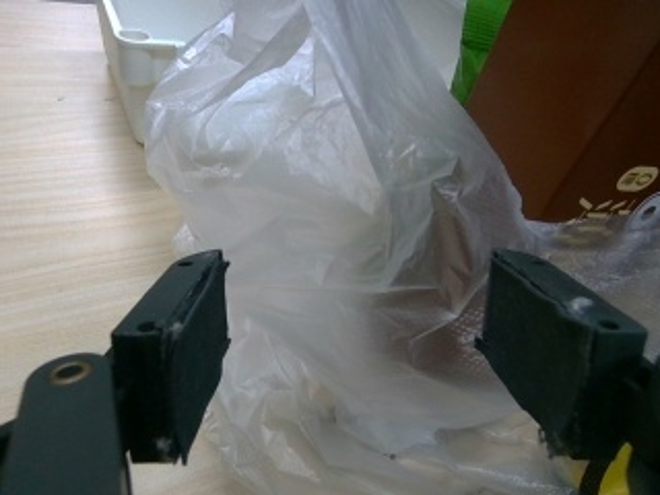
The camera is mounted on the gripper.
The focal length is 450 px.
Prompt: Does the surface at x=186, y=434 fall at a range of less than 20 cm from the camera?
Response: Yes.

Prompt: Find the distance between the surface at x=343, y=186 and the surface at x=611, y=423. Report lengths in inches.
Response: Approximately 3.1 in.

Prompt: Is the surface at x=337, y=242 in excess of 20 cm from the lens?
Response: No.

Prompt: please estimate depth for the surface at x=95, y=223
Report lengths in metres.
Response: It's roughly 0.239 m from the lens.

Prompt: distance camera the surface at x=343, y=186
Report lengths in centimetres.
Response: Roughly 12.0 cm from the viewpoint.

